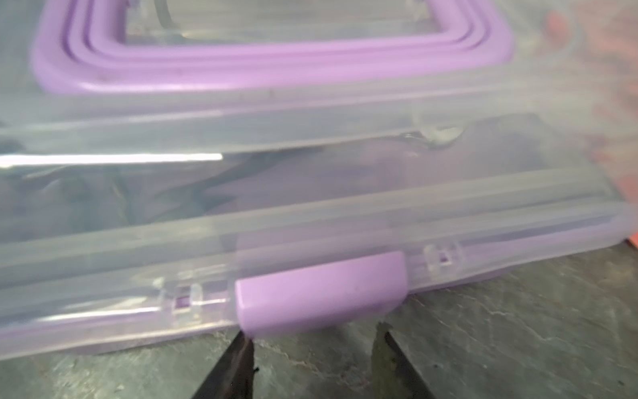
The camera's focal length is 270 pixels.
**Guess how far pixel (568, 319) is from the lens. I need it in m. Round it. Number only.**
0.16

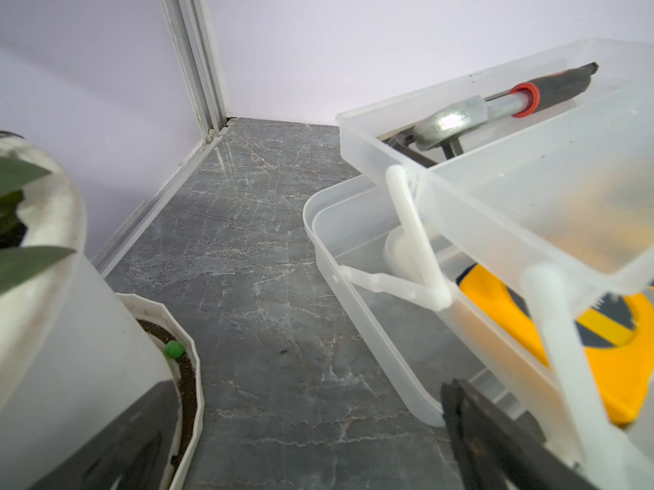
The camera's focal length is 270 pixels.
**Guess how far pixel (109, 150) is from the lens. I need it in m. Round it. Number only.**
0.27

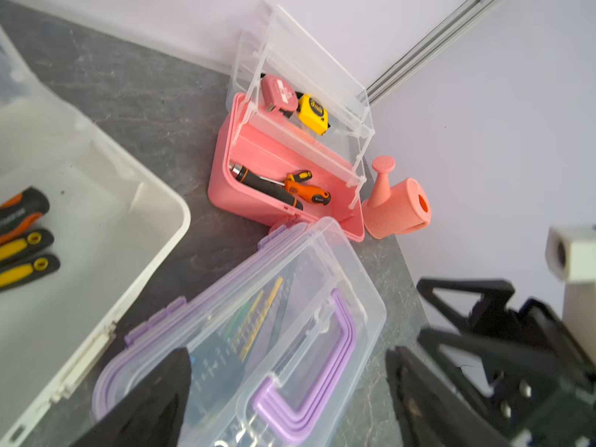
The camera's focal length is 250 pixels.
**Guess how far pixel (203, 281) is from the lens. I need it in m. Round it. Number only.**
0.30

